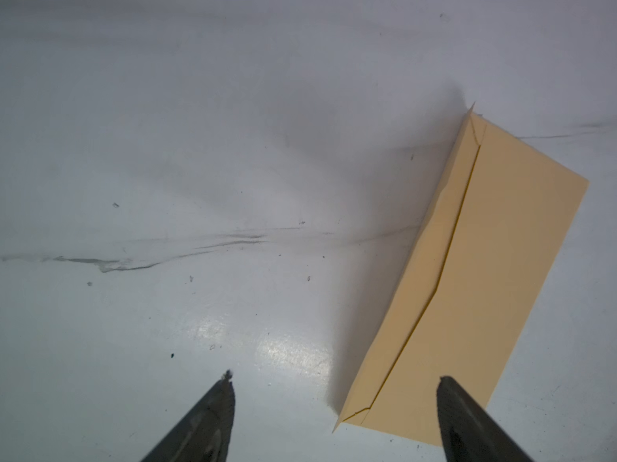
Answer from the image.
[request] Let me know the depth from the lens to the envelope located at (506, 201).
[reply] 192mm.
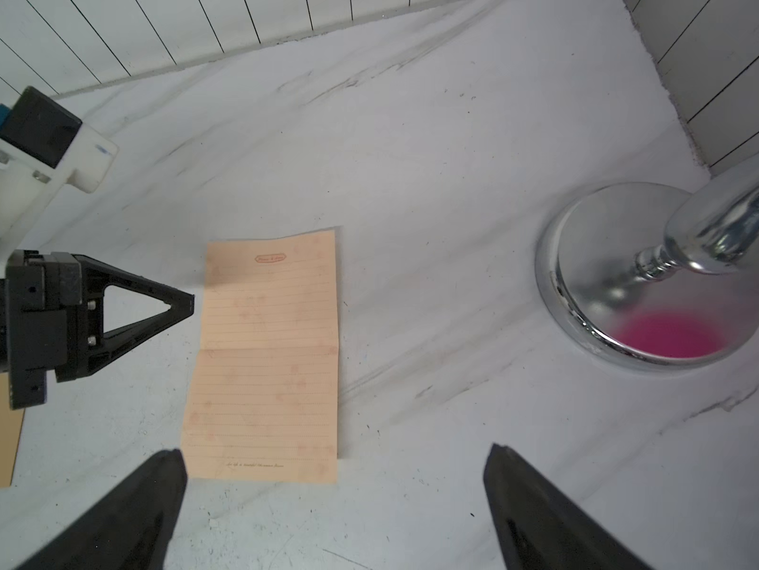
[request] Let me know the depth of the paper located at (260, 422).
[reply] 290mm.
